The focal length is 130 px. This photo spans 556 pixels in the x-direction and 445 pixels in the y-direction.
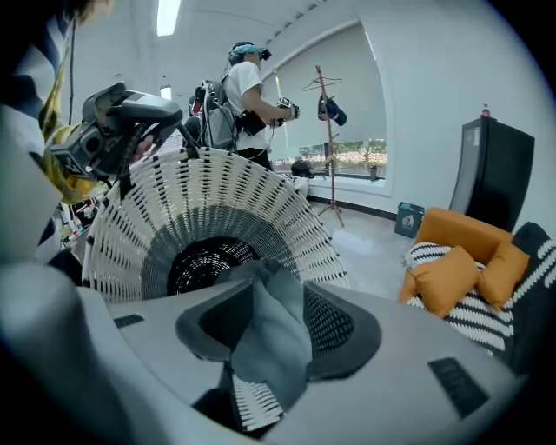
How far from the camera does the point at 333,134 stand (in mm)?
1575

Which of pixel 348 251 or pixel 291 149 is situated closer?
pixel 348 251

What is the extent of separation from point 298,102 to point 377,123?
4.199 feet

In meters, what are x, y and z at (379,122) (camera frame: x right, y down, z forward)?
(1.132, -1.085, 1.056)

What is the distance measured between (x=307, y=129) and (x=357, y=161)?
37.06 inches

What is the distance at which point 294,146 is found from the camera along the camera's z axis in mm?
2176

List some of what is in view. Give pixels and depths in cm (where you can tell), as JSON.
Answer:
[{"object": "wooden coat stand", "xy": [330, 141], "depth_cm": 114.5}, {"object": "grey cloth", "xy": [271, 335]}, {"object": "white shirt", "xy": [247, 88]}]

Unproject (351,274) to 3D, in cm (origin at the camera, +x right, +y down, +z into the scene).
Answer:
(50.3, 38.2, 79.8)

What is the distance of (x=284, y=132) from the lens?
2.201 metres

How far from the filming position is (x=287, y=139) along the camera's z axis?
2211 millimetres

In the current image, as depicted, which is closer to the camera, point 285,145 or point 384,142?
point 384,142

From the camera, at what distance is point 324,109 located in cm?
102.0

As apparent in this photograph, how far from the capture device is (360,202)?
4.874 feet

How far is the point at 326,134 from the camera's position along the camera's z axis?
5.425 ft

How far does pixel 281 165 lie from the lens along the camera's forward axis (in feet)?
8.713

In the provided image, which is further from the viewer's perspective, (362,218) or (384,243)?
(362,218)

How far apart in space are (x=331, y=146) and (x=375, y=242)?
3.293 ft

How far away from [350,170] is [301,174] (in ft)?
2.457
